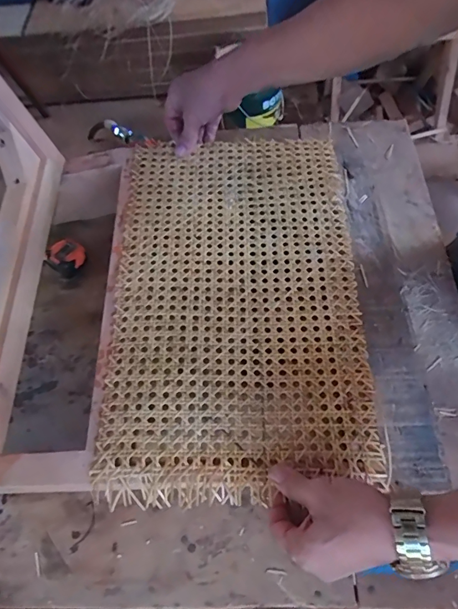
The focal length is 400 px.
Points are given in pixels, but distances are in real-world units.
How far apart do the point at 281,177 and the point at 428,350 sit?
32.1 cm

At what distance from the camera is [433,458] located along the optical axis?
434 mm

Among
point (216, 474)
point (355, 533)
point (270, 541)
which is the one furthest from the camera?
point (270, 541)

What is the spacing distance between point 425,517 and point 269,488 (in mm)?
145

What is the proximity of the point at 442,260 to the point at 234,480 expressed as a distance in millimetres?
476

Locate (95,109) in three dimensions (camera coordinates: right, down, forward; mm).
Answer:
(-580, -845, 1824)

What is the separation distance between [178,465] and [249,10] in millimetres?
2210

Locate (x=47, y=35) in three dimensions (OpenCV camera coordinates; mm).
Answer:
(-747, -1102, 1746)

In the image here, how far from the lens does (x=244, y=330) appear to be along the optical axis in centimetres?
46.9

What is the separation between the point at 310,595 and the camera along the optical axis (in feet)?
1.410

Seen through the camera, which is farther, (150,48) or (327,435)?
(150,48)

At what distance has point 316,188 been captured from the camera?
1.857 feet

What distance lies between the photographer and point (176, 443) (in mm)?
402

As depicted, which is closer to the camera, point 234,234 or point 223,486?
point 223,486

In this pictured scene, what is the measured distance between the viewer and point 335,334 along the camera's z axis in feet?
1.516

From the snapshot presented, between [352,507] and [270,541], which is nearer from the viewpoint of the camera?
[352,507]

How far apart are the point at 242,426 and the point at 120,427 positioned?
12.7 cm

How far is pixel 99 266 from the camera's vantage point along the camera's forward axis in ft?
2.204

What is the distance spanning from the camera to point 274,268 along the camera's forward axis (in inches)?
20.06

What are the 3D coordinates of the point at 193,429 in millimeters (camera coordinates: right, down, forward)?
(-37, 130, 409)

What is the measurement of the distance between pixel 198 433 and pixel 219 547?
16.8 cm

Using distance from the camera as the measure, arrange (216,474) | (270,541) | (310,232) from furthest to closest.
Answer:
(310,232), (270,541), (216,474)

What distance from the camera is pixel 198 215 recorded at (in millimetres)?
554
